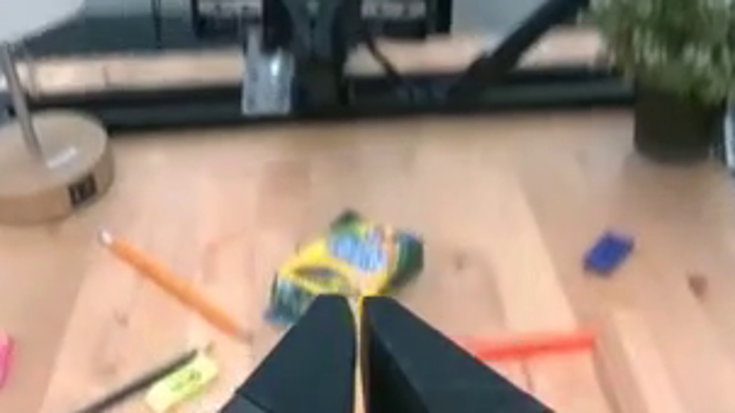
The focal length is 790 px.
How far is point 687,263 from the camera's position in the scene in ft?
2.082

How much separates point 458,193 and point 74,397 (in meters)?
0.365

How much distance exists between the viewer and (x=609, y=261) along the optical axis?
0.631 meters

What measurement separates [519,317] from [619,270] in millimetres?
96

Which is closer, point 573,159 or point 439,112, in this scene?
point 573,159

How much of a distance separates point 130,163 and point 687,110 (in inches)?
19.90

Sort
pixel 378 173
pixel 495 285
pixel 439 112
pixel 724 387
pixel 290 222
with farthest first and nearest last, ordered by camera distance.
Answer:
pixel 439 112 > pixel 378 173 > pixel 290 222 > pixel 495 285 > pixel 724 387

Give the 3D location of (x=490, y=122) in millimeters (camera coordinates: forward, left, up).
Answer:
(804, -120, 84)

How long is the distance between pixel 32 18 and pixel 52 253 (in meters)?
0.196

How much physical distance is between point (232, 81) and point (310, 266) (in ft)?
1.084

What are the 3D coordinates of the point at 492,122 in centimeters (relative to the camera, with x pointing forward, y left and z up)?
(80.4, -12.2, 8.4)

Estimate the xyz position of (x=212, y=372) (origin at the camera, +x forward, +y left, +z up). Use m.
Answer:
(0.539, 0.108, -0.115)

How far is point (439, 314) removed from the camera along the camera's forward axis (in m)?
0.590

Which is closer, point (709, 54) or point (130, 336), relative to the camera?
point (130, 336)

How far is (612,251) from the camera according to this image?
0.639 metres

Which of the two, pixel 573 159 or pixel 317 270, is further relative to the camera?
pixel 573 159

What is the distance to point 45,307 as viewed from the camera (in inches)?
23.37

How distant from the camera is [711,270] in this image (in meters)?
0.627

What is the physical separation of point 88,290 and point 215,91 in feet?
0.986

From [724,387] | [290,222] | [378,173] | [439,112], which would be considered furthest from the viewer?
[439,112]

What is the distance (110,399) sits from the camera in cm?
52.1

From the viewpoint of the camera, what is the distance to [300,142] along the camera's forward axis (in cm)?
78.1

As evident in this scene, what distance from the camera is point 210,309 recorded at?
59.0 cm
